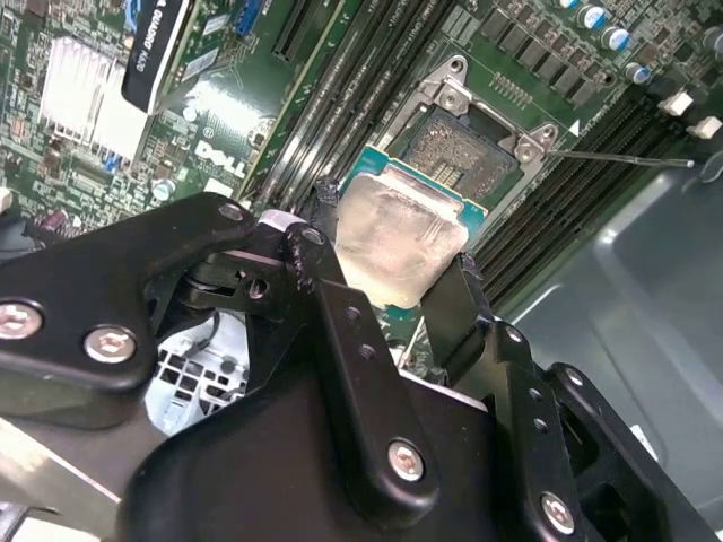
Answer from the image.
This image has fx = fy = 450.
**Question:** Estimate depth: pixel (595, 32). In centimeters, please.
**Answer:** 18.8 centimeters

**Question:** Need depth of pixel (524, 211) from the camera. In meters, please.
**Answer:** 0.235 meters

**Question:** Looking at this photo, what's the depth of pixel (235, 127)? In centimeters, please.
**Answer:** 21.5 centimeters

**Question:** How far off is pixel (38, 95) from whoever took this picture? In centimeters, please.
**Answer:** 20.7 centimeters

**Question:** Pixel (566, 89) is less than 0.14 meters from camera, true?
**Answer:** no

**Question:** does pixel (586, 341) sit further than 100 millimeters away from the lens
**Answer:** yes

